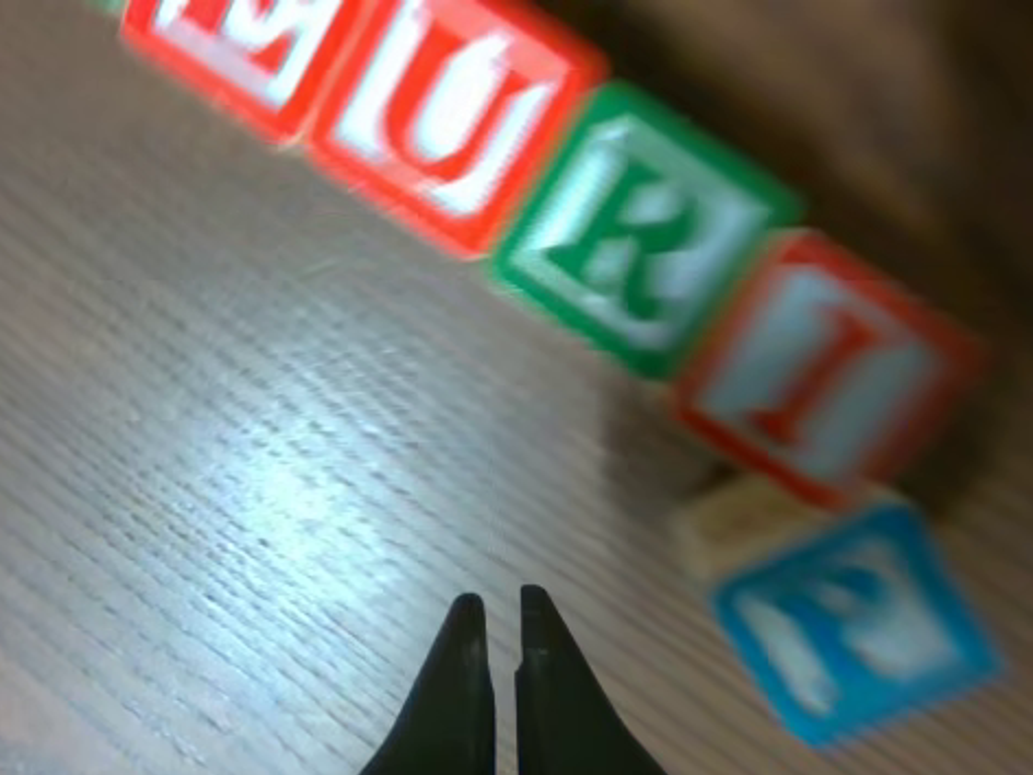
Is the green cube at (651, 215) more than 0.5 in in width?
yes
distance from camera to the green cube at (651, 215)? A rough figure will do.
roughly 4 in
